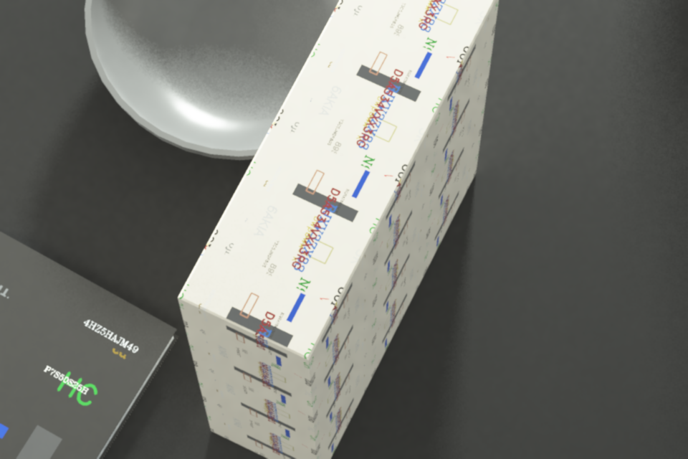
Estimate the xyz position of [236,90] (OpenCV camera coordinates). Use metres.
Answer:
(-0.054, -0.070, 1.133)

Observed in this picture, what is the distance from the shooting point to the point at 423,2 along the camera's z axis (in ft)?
3.03

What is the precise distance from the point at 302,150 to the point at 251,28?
9.98 inches

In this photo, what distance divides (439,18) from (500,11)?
234mm

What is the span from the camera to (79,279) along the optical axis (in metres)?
1.09

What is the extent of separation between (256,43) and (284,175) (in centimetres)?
25.4

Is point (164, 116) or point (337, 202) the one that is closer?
point (337, 202)

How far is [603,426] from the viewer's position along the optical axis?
107.8 centimetres

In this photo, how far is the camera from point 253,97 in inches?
44.57

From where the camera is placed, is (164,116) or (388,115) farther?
(164,116)

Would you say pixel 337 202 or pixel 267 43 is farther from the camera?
pixel 267 43

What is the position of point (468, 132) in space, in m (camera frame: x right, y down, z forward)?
(0.056, -0.044, 1.026)

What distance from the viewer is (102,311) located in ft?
3.56

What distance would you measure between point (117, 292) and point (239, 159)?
8.9 centimetres

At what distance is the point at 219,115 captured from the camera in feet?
3.70

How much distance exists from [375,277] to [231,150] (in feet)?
0.53

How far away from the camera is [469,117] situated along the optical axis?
100.8 centimetres

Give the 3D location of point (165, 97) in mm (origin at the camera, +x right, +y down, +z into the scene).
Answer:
(-89, -65, 1127)

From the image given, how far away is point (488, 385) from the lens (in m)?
1.08

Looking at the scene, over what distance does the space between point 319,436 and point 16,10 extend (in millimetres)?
298

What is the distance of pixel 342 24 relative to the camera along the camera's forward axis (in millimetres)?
921
